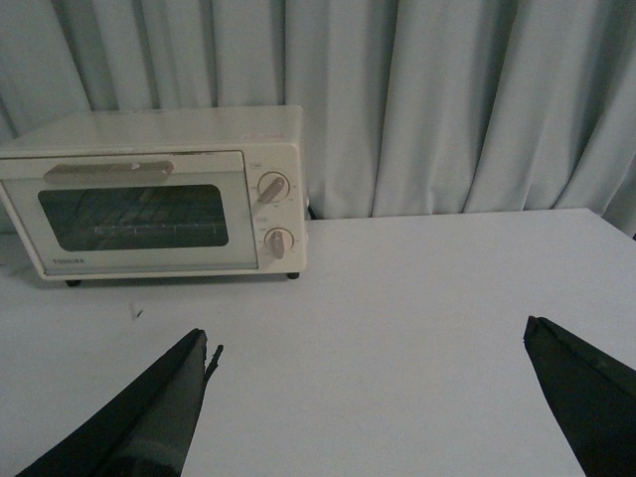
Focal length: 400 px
<question>the depth at point (91, 154) in inches? Answer in JSON.</question>
<answer>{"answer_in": 16.4}</answer>
<question>the depth at point (57, 345) in inches? Answer in JSON.</question>
<answer>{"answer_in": 17.9}</answer>
<question>the depth at point (293, 270) in inches? Answer in JSON.</question>
<answer>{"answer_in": 19.7}</answer>
<question>the depth at point (554, 112) in inches? Answer in JSON.</question>
<answer>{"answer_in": 22.2}</answer>
<question>the depth at point (329, 132) in inches? Answer in JSON.</question>
<answer>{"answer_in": 22.1}</answer>
<question>the depth at point (162, 313) in inches? Answer in JSON.</question>
<answer>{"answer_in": 19.6}</answer>
